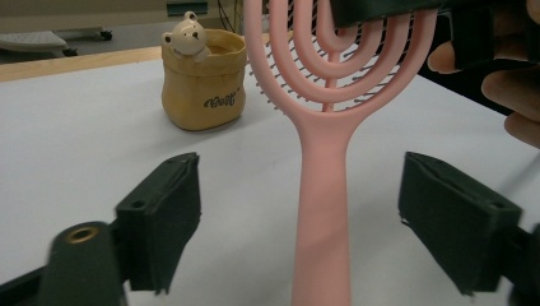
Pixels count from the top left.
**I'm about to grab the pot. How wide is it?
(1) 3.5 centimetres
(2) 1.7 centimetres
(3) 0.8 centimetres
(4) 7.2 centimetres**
4

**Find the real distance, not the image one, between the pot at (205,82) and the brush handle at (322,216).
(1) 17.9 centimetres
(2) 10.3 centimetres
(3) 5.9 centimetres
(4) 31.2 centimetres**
1

